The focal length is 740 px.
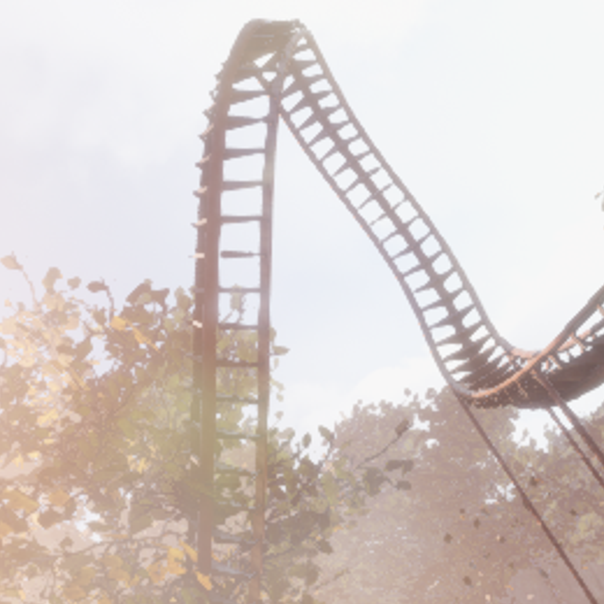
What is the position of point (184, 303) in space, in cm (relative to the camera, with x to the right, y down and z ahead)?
(-411, -8, 2549)

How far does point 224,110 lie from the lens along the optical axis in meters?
18.9

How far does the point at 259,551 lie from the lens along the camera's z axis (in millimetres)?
19597

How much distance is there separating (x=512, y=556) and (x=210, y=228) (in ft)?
192

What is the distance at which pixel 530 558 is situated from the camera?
7039 cm

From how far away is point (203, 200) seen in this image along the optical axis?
19812mm

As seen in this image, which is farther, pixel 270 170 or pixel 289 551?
pixel 289 551

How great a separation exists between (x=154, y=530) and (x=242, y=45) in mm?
56815

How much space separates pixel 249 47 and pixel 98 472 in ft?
40.4

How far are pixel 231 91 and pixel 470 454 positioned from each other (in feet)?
195

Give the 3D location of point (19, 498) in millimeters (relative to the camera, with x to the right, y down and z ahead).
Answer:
(-7117, 4798, 18834)

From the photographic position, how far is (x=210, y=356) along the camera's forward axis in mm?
18419

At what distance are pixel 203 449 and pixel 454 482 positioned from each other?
200 ft

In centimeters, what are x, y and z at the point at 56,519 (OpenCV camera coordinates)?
(-658, 565, 2013)

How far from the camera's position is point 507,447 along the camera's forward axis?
81730mm

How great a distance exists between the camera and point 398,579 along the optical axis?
8235 centimetres

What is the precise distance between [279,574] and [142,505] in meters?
5.38

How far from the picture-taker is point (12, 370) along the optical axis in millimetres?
20967

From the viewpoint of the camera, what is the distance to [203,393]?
730 inches

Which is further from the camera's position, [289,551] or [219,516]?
[289,551]
